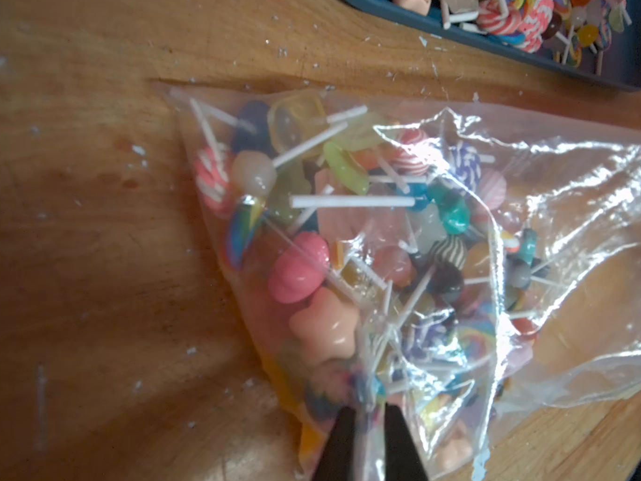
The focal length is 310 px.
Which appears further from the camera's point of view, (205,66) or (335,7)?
(335,7)

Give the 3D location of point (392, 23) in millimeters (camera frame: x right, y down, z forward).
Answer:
(36, -100, 152)

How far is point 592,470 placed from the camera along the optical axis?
0.231 metres

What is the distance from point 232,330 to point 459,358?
8.5cm

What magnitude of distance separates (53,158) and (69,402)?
0.065 meters

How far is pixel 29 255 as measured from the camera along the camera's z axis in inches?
3.84

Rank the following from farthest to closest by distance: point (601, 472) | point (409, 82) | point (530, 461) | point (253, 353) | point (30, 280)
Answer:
point (601, 472) → point (530, 461) → point (409, 82) → point (253, 353) → point (30, 280)

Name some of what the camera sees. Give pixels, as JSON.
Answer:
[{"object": "ziploc bag", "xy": [566, 205]}]

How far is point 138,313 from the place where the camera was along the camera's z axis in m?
0.107

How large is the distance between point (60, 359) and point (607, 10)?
1.270 feet

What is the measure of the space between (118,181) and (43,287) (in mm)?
34

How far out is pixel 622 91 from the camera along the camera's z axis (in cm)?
26.2

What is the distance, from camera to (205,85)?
0.117 meters

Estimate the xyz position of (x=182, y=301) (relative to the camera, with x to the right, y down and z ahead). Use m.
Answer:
(-0.045, 0.019, 0.112)

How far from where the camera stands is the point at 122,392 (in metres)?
0.105

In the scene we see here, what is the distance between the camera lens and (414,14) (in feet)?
0.465

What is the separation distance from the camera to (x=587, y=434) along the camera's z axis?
22.9 cm

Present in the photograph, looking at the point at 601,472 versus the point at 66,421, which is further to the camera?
the point at 601,472
